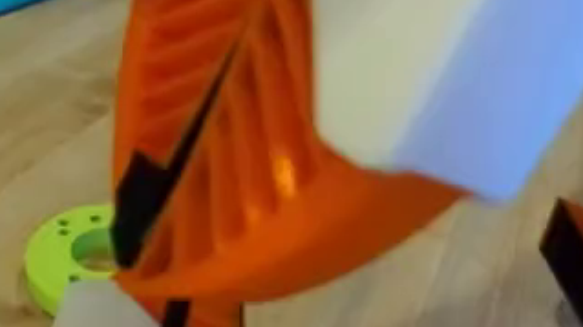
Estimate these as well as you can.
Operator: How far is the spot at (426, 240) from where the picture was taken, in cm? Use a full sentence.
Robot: The depth of the spot at (426, 240) is 46.3 cm.
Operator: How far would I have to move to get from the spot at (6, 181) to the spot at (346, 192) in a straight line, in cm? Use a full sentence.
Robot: The distance from the spot at (6, 181) to the spot at (346, 192) is 39.4 cm.
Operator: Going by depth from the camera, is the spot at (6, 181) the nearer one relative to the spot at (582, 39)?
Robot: No.
